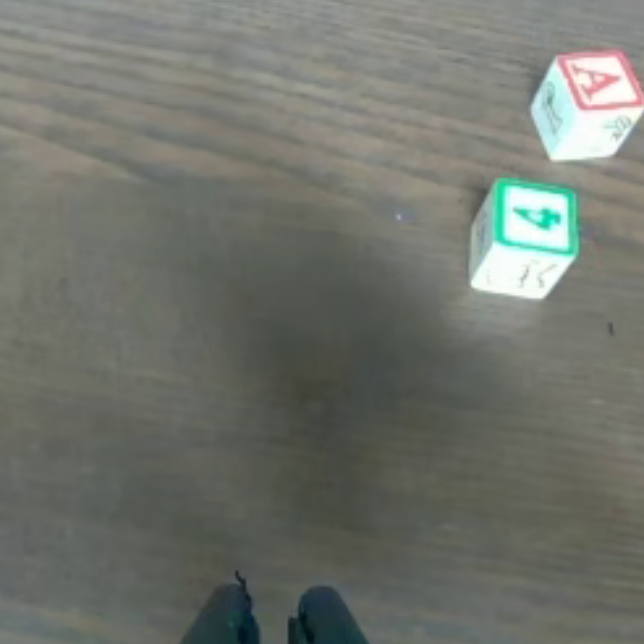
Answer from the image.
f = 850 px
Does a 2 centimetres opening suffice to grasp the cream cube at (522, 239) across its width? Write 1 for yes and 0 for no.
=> 0
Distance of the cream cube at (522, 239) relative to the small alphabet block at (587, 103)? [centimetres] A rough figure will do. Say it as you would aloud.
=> seven centimetres
